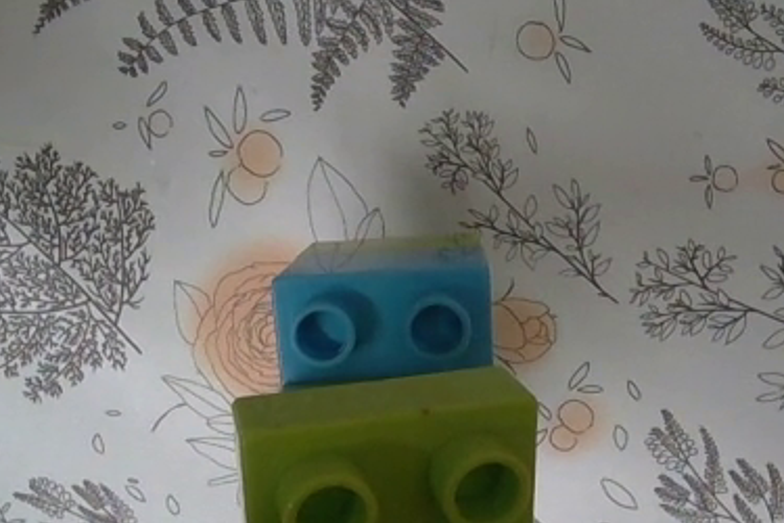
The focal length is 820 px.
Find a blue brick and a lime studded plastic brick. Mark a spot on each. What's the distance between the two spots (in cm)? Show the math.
Blue brick: pixel (375, 306), depth ≈ 11.4 cm
Lime studded plastic brick: pixel (383, 488), depth ≈ 8.5 cm
Offset in the image plane ≈ 2.0 cm
Depth offset = 11.4 − 8.5 = 2.9 cm
Total distance = √(offset in the image plane² + depth offset²) = √(2.0² + 2.9²) = 3.5 cm
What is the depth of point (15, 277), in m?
0.203
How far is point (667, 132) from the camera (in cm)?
18.1
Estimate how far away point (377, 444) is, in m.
0.084
